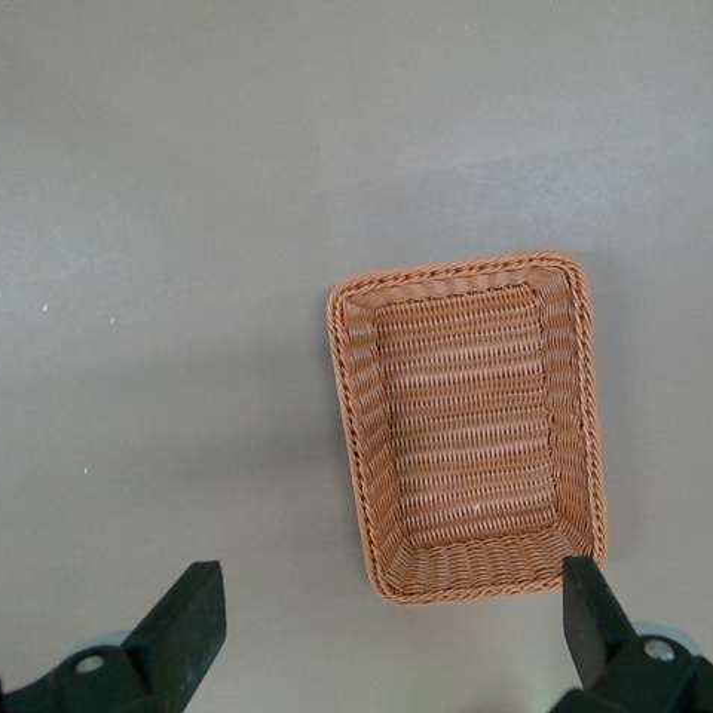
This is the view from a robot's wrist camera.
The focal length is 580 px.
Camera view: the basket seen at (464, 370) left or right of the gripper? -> right
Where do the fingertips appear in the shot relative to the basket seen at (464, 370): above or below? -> below
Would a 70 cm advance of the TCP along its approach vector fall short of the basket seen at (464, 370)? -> nope
